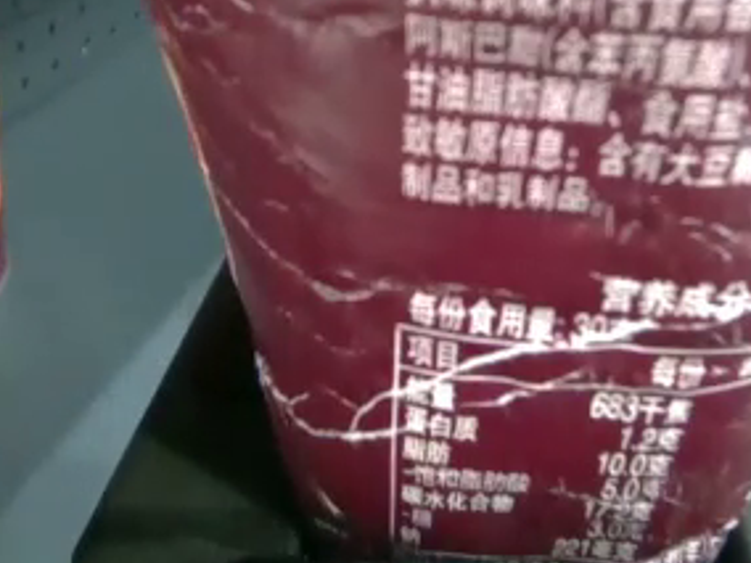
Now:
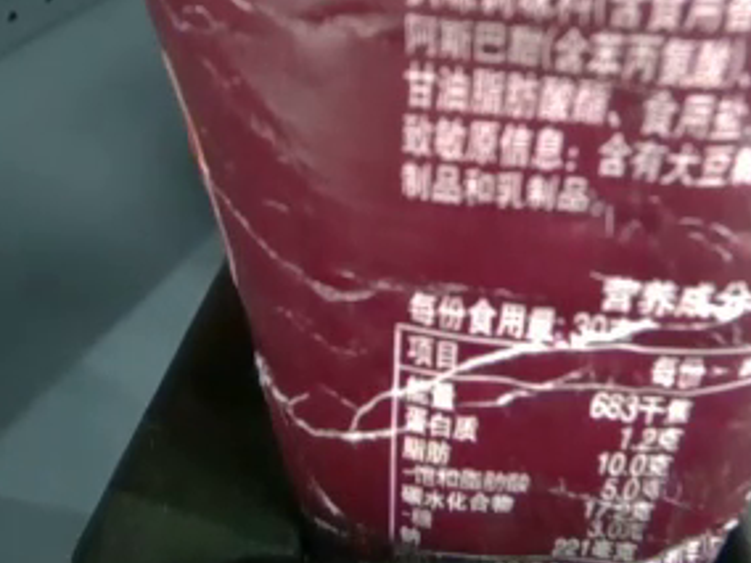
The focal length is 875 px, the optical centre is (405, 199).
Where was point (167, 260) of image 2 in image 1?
[91, 383]
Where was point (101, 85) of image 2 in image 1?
[18, 205]
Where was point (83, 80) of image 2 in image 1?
out of view
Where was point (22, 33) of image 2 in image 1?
out of view
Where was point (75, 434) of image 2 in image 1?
out of view
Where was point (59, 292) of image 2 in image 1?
out of view
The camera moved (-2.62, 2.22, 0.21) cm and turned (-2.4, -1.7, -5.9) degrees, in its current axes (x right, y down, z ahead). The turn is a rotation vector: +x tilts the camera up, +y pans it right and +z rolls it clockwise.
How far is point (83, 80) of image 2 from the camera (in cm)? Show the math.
In image 1: out of view, so can't triangulate
Depth ≈ 42.5 cm
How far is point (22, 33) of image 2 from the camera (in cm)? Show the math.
In image 1: out of view, so can't triangulate
Depth ≈ 42.7 cm
